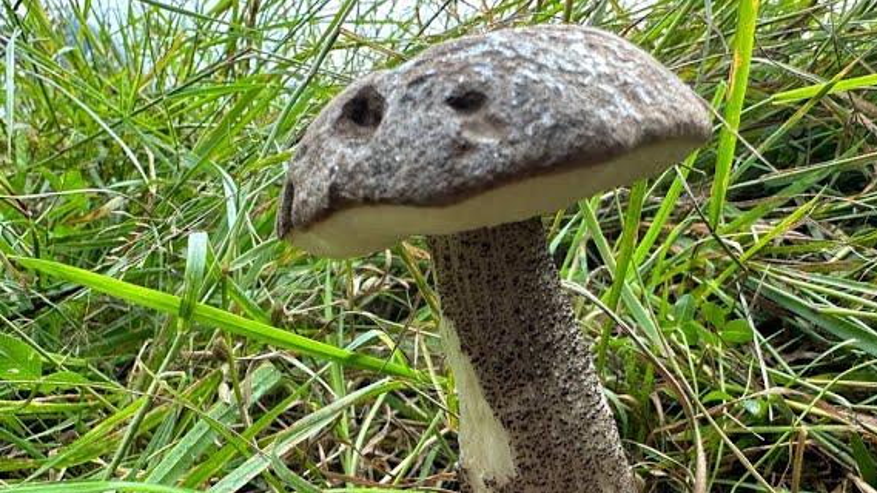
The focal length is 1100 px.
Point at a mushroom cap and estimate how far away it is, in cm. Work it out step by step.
Pixel: (484, 139)
Edges: (284, 191), (685, 87)
Size in pixels = √((685 − 284)² + (191 − 87)²) = 414 px
Physical size ≈ 7.6 cm
Distance = focal length × physical size / size in pixels = 1100 × 7.6 / 414 = 20.2 cm
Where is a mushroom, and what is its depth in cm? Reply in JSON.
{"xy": [514, 307], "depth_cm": 24.2}
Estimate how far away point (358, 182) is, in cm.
19.9
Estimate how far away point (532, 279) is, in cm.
24.3
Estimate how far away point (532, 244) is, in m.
0.242
